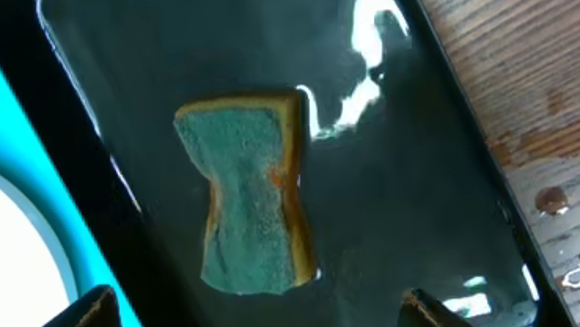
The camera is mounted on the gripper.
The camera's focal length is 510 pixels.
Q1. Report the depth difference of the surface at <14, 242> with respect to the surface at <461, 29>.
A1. About 9.1 centimeters

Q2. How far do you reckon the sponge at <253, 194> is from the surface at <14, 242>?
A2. About 17.4 centimeters

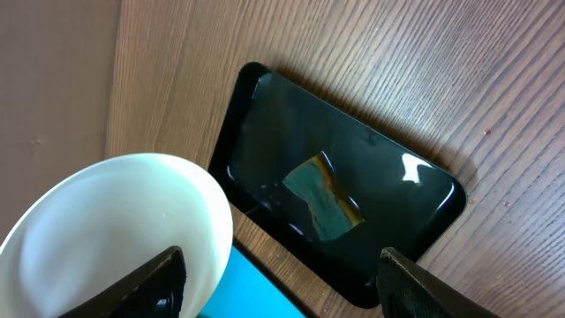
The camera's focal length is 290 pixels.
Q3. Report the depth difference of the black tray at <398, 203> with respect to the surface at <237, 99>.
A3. About -5.2 centimeters

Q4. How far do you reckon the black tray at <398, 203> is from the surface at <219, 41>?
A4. About 31.0 centimeters

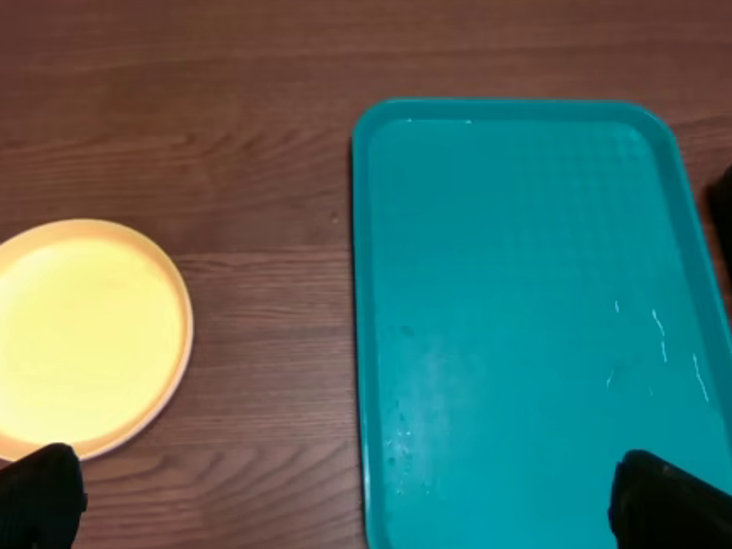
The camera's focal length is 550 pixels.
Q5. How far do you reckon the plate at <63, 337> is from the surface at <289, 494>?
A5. About 21.0 centimeters

